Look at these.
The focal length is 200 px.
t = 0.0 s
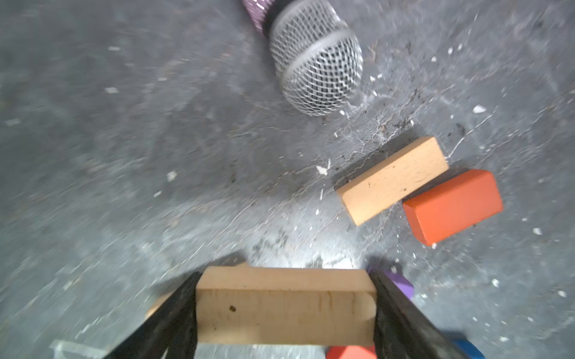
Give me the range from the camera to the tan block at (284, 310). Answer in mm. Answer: 82 mm
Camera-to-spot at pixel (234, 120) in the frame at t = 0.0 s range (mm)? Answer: 146 mm
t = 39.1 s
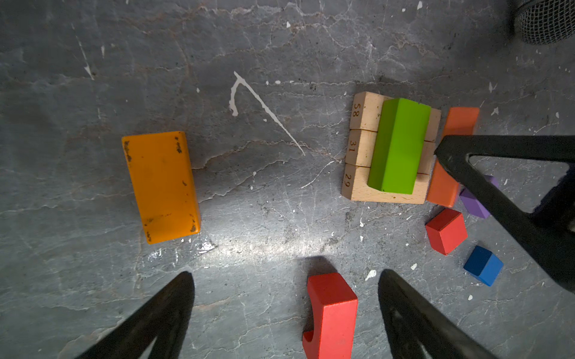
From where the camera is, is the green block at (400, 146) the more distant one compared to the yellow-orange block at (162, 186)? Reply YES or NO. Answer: YES
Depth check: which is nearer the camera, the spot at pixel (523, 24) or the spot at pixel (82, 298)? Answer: the spot at pixel (82, 298)
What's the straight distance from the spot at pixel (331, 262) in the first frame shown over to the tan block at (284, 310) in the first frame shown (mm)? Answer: 84 mm
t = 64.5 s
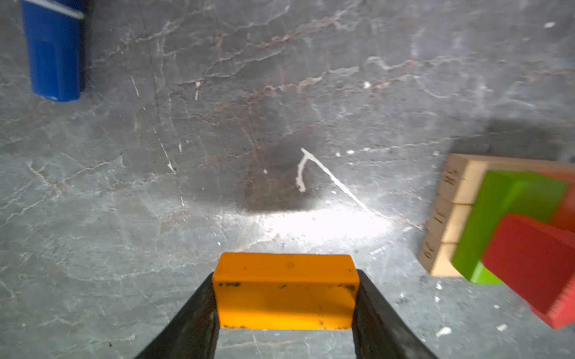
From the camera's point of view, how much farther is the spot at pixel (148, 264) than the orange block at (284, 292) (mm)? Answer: 55 mm
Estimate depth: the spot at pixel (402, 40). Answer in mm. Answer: 101 mm
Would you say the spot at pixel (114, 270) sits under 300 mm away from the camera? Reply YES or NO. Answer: YES
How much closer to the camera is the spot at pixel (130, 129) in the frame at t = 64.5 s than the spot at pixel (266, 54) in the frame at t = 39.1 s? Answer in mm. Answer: 24 mm
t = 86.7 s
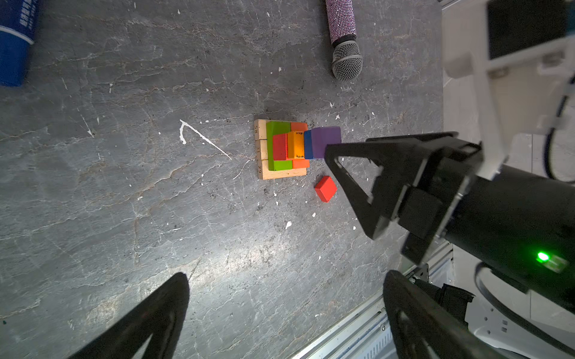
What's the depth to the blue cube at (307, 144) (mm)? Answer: 220 mm
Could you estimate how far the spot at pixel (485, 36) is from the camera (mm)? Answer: 107 mm
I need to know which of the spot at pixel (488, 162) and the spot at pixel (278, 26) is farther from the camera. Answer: the spot at pixel (278, 26)
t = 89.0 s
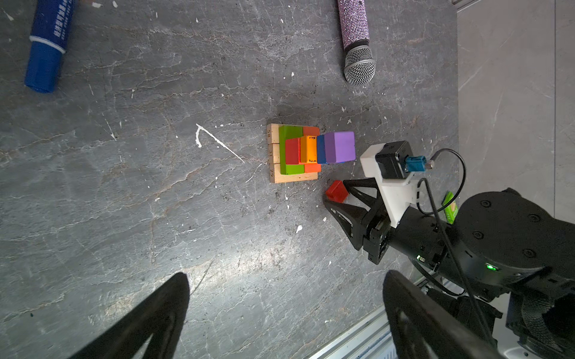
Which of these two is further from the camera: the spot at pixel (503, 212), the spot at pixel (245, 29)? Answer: the spot at pixel (245, 29)
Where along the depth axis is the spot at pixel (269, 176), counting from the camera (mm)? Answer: 280 mm
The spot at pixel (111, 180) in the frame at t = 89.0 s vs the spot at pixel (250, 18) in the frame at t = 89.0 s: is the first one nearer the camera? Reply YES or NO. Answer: YES
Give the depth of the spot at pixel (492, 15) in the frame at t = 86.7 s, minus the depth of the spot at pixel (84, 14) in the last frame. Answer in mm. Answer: -77 mm
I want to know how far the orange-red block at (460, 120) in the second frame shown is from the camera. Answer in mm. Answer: 127 mm
